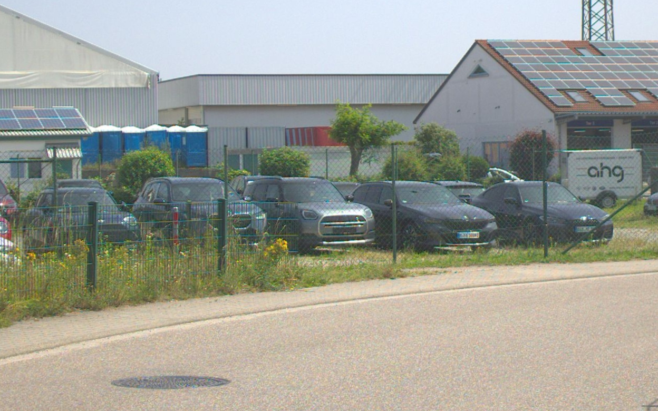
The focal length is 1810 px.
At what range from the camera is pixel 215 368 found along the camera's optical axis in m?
14.2

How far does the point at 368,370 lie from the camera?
1416cm

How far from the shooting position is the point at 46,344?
50.9ft

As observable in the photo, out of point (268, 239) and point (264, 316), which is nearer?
point (264, 316)

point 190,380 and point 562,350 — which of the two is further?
point 562,350

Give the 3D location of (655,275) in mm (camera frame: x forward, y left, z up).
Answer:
(24868, -4507, -964)

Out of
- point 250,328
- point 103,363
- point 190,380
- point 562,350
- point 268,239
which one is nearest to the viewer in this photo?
point 190,380

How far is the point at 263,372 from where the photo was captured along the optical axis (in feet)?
45.5

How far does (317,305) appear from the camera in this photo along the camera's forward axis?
1989 centimetres

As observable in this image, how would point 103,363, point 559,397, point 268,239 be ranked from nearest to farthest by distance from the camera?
point 559,397, point 103,363, point 268,239

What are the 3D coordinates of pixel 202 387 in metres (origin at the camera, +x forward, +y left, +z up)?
(13.00, 0.91, -1.30)

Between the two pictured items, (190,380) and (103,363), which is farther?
(103,363)

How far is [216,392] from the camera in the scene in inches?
497

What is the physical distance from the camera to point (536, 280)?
23571 millimetres

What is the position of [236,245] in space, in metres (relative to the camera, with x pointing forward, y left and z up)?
(21.05, 1.08, -0.47)

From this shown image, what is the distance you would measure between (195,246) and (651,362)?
33.1 feet

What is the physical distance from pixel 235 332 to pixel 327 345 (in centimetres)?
140

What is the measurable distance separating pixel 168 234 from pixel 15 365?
7.77m

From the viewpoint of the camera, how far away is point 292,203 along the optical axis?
22.1m

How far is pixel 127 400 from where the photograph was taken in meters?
12.2

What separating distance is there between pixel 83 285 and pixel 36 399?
20.5 feet

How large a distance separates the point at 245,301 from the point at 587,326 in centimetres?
391

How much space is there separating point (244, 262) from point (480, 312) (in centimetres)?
350
